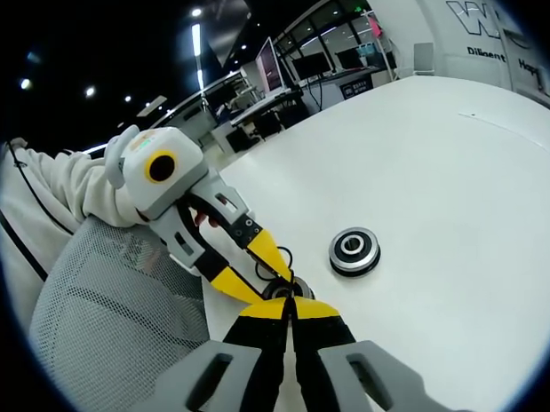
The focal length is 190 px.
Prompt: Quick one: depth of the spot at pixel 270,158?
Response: about 17.2 inches

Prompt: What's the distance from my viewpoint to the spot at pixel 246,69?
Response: about 153.7 inches

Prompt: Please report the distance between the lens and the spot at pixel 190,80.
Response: about 142.9 inches

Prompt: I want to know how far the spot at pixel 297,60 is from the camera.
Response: about 80.6 inches

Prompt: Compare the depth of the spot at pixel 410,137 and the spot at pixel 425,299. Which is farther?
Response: the spot at pixel 410,137

